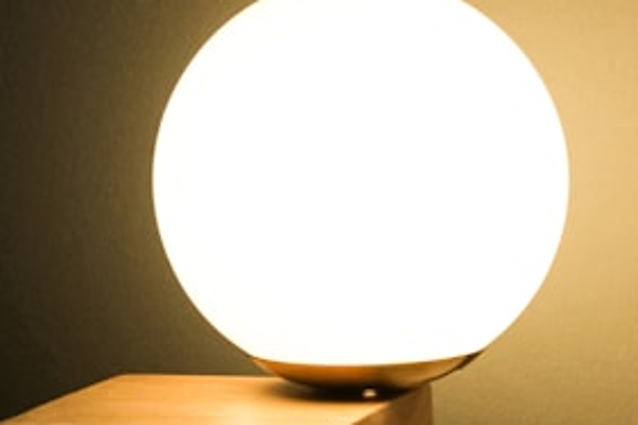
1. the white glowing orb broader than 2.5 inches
yes
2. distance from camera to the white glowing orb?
about 40.9 inches
